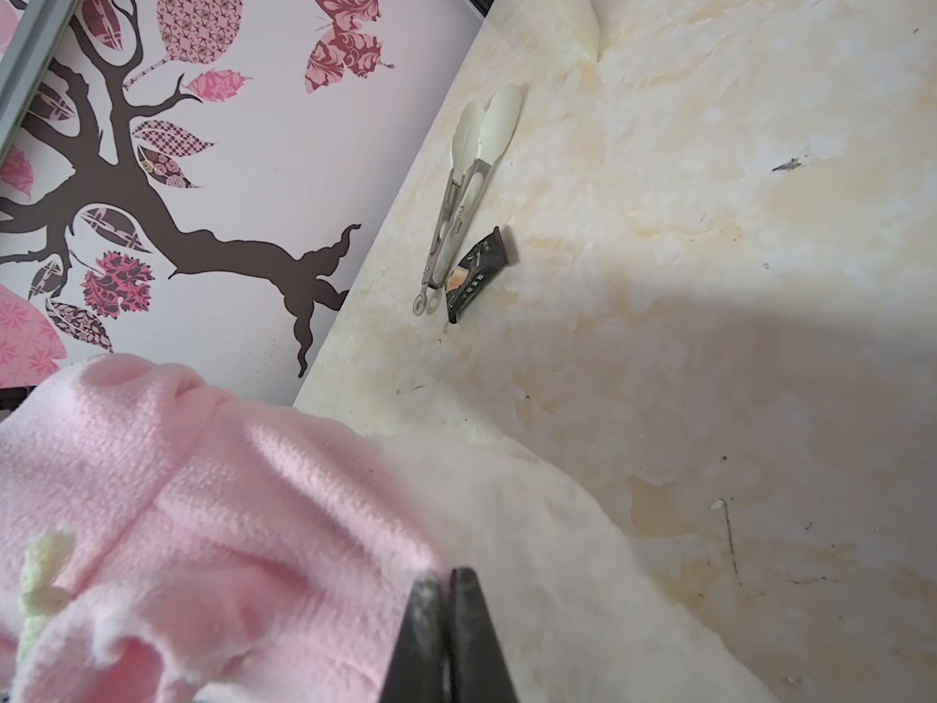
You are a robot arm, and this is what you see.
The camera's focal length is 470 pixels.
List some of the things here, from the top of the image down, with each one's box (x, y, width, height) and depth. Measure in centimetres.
1. metal tongs: [413, 85, 109, 231]; 50.4 cm
2. black plastic packet: [445, 227, 67, 96]; 42.9 cm

